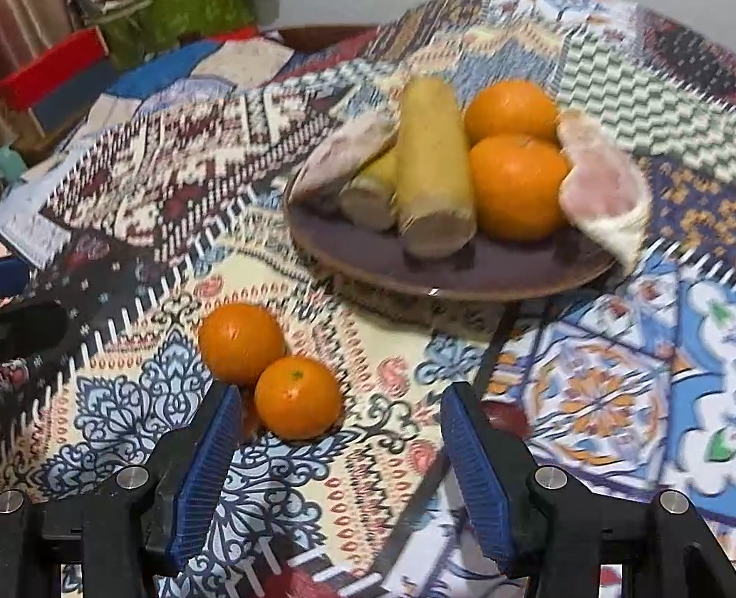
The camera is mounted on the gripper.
(1) The spot at 321,369 is less than 250 mm from camera, true?
(A) Yes
(B) No
Solution: A
(2) The spot at 645,168 is less than 100 mm from camera, true?
(A) No
(B) Yes
Solution: A
(3) The spot at 377,85 is less than 200 mm from camera, true?
(A) Yes
(B) No
Solution: B
(4) The spot at 188,95 is less than 510 mm from camera, true?
(A) No
(B) Yes
Solution: A
